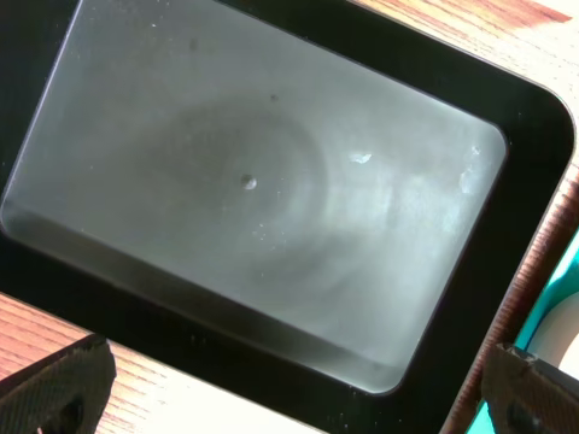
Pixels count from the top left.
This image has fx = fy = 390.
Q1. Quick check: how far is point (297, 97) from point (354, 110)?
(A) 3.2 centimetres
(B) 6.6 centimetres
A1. (A) 3.2 centimetres

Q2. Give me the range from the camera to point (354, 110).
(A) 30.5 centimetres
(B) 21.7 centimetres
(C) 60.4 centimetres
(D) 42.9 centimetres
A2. (B) 21.7 centimetres

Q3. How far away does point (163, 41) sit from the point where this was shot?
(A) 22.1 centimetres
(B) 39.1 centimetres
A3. (A) 22.1 centimetres

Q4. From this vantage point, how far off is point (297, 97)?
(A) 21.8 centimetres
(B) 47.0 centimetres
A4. (A) 21.8 centimetres

